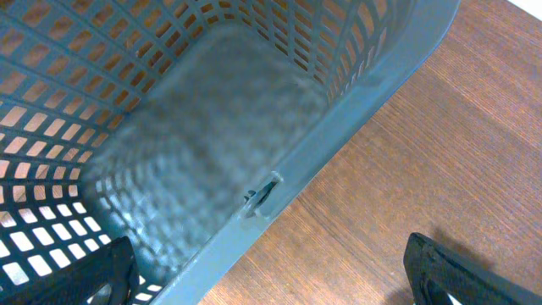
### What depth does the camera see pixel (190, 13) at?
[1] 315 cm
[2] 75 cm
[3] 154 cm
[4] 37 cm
4

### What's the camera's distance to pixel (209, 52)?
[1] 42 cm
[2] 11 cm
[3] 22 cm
1

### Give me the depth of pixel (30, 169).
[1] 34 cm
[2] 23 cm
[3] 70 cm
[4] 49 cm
1

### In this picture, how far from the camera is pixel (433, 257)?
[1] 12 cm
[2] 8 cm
2

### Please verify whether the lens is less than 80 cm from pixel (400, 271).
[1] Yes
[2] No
1

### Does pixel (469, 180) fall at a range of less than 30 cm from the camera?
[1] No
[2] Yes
1

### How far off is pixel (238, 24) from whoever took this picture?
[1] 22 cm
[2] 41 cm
2

